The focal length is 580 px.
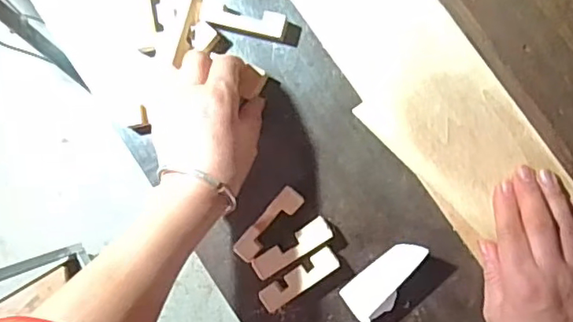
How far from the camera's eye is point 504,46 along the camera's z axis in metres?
0.47

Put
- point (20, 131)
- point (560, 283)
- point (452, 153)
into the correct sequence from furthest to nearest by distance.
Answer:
point (20, 131)
point (452, 153)
point (560, 283)

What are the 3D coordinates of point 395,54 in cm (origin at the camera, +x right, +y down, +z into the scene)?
(9.7, -9.5, 52.6)

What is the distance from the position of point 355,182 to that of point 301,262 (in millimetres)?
90

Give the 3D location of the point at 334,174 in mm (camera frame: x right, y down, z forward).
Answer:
(44, 13, 544)

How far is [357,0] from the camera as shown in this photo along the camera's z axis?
539 mm

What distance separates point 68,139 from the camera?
1.36 m

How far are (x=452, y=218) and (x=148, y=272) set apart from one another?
0.27 meters

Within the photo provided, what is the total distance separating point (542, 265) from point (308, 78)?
0.833 ft

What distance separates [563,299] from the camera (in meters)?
0.46

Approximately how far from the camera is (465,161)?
515 millimetres

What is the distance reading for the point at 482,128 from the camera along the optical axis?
514 mm

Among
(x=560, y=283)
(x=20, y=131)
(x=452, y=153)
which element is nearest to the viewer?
(x=560, y=283)

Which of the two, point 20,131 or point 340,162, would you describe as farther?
point 20,131

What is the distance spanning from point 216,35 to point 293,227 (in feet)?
0.63

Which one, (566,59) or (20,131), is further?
(20,131)

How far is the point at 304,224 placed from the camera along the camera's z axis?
529mm

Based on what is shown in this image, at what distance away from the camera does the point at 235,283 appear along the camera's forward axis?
545 mm

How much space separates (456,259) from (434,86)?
156 mm

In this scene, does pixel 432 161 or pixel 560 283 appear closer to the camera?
pixel 560 283

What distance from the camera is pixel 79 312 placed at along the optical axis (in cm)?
35.3

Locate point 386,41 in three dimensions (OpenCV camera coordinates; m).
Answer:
(0.089, -0.108, 0.529)

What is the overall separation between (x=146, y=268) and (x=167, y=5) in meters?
0.27
